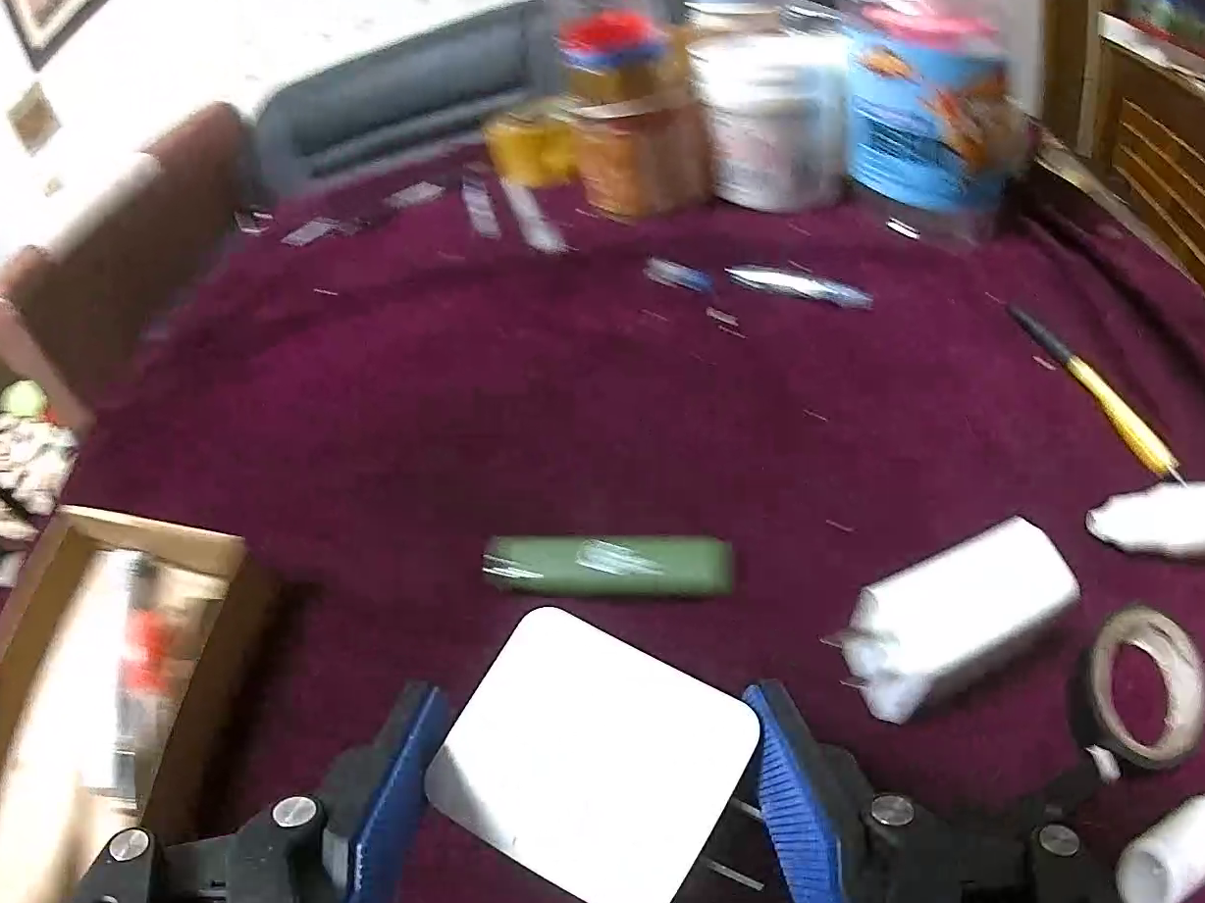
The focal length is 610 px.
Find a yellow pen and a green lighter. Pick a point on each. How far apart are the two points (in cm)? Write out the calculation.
Yellow pen: at (1104, 403), depth: about 19.7 cm
Green lighter: at (613, 567), depth: about 20.5 cm
Gap across the image: about 23.8 cm
Depth gap = 20.5 - 19.7 = 0.8 cm
Distance = sqrt(gap across the image^2 + depth gap^2) = sqrt(23.8^2 + 0.8^2) = 23.8 cm
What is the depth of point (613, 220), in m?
0.359
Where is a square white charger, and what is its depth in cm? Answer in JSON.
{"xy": [603, 776], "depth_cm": 9.6}
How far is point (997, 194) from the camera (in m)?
0.252
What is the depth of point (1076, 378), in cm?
21.2
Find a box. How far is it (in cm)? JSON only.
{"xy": [83, 677], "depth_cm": 24.4}
